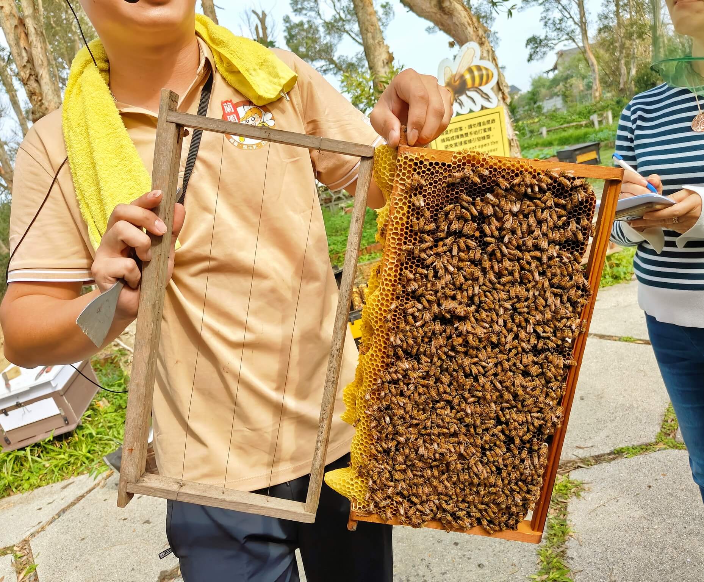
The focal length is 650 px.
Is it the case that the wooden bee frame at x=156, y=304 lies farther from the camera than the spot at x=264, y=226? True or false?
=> false
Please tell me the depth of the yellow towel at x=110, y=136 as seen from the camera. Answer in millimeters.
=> Approximately 831mm.
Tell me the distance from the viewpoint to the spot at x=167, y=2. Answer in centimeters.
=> Roughly 79.9cm.
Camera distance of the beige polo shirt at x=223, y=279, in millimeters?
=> 867mm from the camera.
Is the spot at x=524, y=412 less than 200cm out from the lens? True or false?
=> true
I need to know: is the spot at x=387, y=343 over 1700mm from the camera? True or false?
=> false
